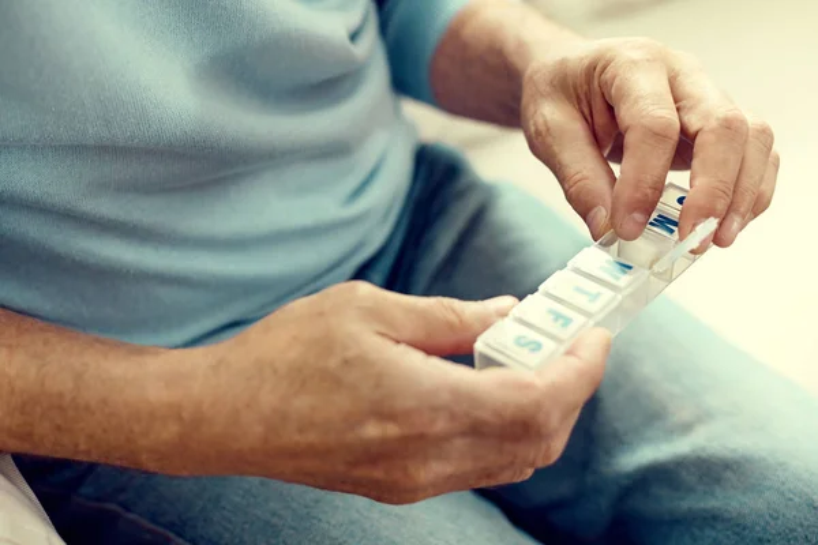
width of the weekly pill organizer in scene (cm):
3.6
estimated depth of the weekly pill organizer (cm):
50.2
